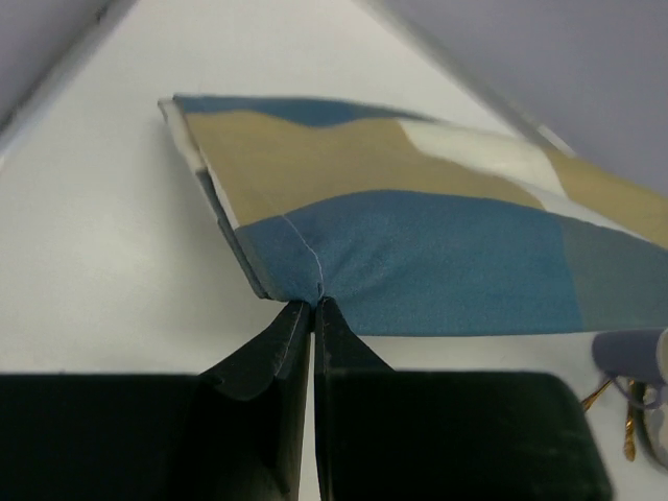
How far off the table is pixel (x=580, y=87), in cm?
It's 9.3 cm up.
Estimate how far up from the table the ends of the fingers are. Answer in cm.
I'd estimate 29.5 cm.
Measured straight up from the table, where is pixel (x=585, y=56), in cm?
Its height is 12.6 cm.
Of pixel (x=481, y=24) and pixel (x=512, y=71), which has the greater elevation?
Pixel (x=481, y=24) is higher.
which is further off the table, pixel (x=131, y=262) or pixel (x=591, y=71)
It's pixel (x=591, y=71).
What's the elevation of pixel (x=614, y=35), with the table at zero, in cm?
It's 16.5 cm up.
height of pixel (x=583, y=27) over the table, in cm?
Its height is 14.7 cm.
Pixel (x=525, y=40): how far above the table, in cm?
It's 8.8 cm up.
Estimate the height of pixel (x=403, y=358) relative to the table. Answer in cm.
Its height is 0.0 cm.
